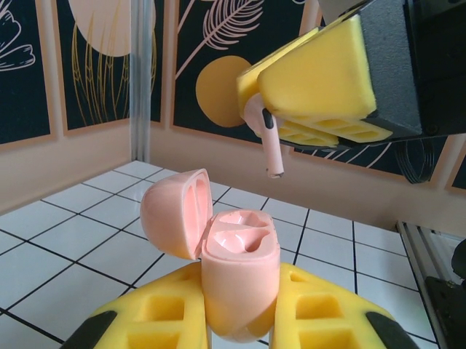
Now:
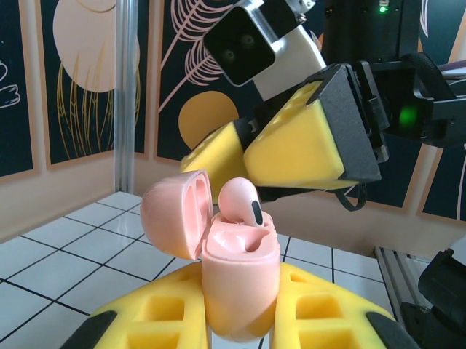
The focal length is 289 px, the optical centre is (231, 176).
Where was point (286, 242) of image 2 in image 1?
[305, 214]
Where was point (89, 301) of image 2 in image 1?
[108, 265]
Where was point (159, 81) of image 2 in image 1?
[176, 45]
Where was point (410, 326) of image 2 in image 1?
[435, 300]
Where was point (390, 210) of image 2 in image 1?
[416, 184]
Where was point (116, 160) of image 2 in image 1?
[132, 128]
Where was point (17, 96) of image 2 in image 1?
[32, 57]
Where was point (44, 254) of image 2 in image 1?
[65, 217]
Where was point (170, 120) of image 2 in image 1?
[187, 88]
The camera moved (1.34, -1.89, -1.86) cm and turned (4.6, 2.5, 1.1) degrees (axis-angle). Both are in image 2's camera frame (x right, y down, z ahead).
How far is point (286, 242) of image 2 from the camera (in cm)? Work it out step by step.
In image 1: (305, 214)
Lens distortion: small
With the camera's turn undone = (305, 214) rotated by (-4.6, -2.5, -1.1) degrees = (294, 236)
Disparity in x = 294 - 286 = 8 px, too small to triangulate
Estimated depth: about 67.5 cm
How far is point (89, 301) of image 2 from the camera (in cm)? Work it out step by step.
In image 1: (108, 265)
Lens distortion: small
With the camera's turn undone = (108, 265) rotated by (-4.6, -2.5, -1.1) degrees = (91, 296)
Disparity in y = 296 - 301 = -5 px, too small to triangulate
Estimated depth: about 42.7 cm
